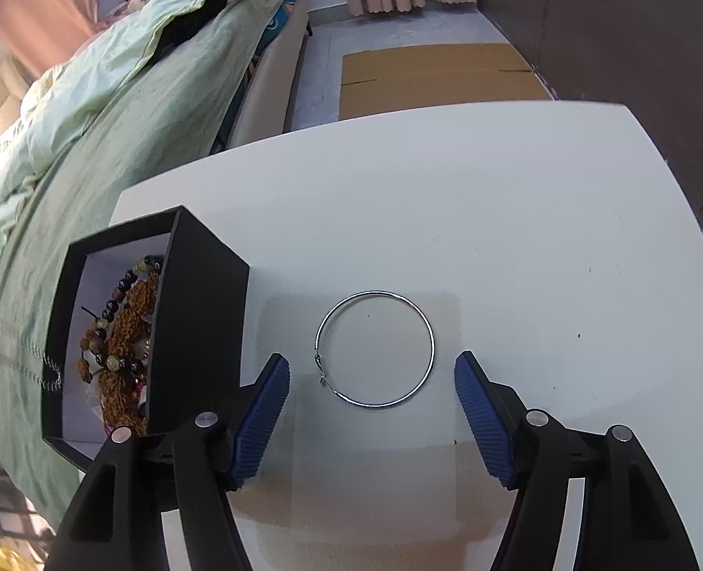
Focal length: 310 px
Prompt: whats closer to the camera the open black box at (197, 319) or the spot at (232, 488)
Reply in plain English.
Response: Between the open black box at (197, 319) and the spot at (232, 488), the one more in the foreground is the spot at (232, 488).

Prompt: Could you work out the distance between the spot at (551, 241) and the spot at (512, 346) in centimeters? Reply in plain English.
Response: Measured in 3D, the distance from the spot at (551, 241) to the spot at (512, 346) is 5.7 cm.

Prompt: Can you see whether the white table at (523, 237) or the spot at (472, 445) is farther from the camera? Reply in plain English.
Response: Of the white table at (523, 237) and the spot at (472, 445), the more remote from the camera is the white table at (523, 237).

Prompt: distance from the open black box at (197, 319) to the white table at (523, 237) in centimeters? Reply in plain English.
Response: In the real scene, the open black box at (197, 319) and the white table at (523, 237) are separated by 15.0 cm, point to point.

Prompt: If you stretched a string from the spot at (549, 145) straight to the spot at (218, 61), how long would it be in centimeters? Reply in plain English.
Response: The Euclidean distance from the spot at (549, 145) to the spot at (218, 61) measures 53.5 cm.

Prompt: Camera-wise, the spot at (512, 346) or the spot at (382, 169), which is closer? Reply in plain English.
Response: Depth-wise, of the spot at (512, 346) and the spot at (382, 169), the nearer is the spot at (512, 346).

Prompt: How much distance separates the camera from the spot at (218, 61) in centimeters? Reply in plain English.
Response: In camera coordinates, the spot at (218, 61) has a depth of 40.6 cm.

